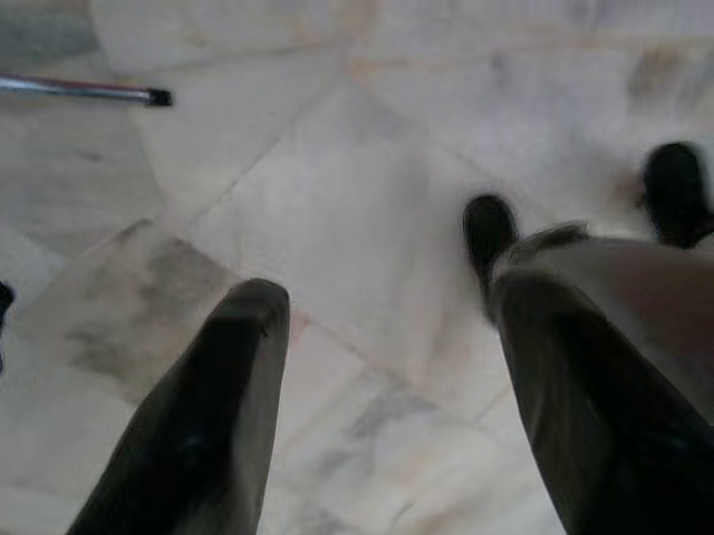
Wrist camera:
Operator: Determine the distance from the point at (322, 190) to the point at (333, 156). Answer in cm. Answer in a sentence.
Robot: The distance from the point at (322, 190) to the point at (333, 156) is 4.9 cm.
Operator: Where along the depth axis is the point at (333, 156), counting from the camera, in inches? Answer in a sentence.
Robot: In camera coordinates, the point at (333, 156) has a depth of 24.9 in.
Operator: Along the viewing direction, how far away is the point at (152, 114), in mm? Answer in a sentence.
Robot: In this image, the depth of the point at (152, 114) is roughly 641 mm.
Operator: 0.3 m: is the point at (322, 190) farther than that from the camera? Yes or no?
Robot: Yes
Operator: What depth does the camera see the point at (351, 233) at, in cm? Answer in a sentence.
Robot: The depth of the point at (351, 233) is 65.3 cm.
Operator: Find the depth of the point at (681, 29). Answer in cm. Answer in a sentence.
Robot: The point at (681, 29) is at a depth of 56.2 cm.
